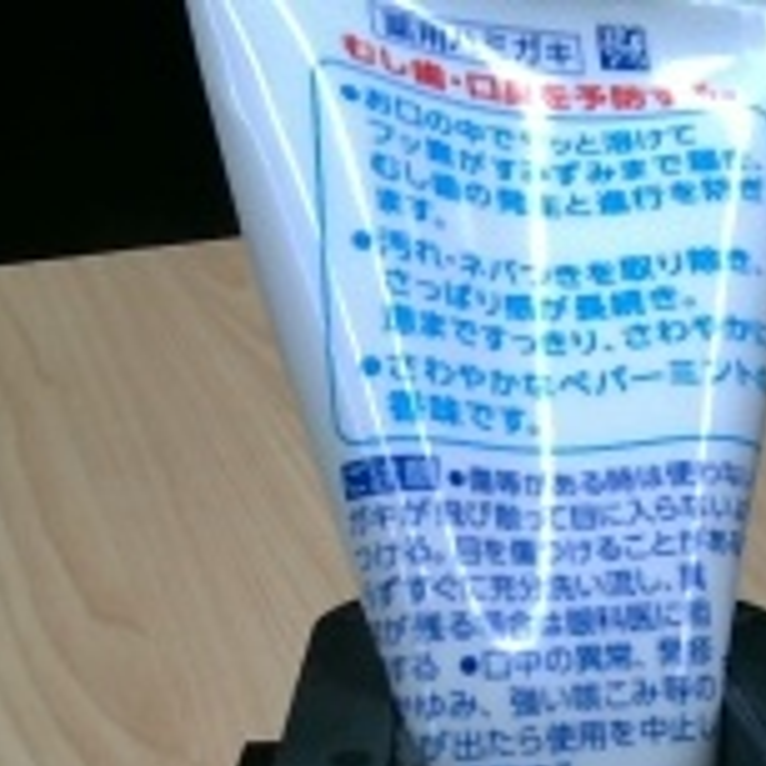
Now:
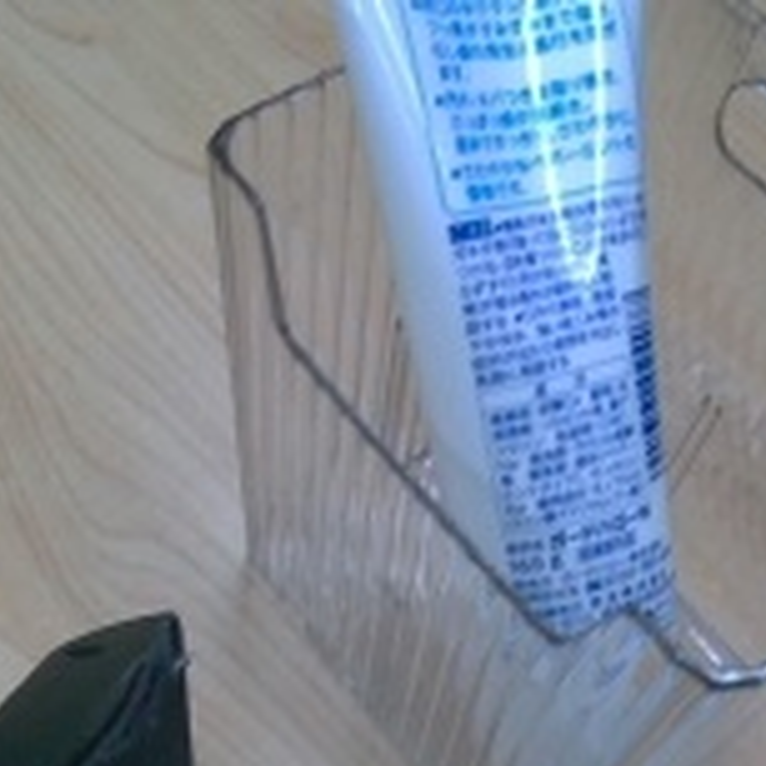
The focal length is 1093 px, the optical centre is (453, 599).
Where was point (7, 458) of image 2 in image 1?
out of view
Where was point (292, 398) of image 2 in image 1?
out of view
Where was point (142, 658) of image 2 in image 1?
on the gripper
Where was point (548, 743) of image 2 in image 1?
out of view
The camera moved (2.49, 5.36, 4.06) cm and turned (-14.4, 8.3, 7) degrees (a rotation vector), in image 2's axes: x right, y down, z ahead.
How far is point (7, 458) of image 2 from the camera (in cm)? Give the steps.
Same point in image 1: out of view, so can't triangulate
Estimated depth ≈ 24.6 cm
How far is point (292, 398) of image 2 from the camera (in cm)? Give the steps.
Same point in image 1: out of view, so can't triangulate
Estimated depth ≈ 17.4 cm
